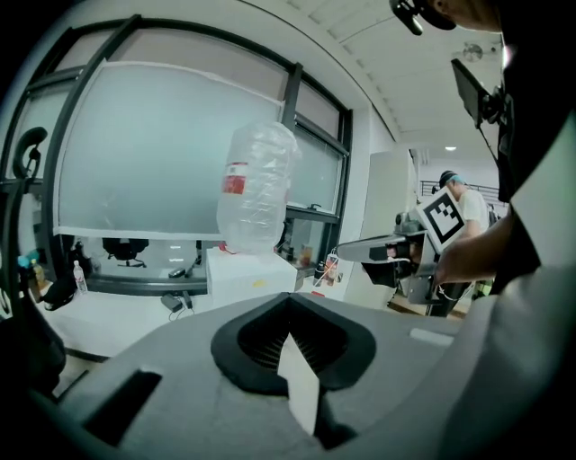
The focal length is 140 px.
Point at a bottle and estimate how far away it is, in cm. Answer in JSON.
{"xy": [263, 154], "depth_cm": 37.6}
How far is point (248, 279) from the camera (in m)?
0.385
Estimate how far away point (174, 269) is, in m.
0.812
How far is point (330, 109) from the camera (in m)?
1.381
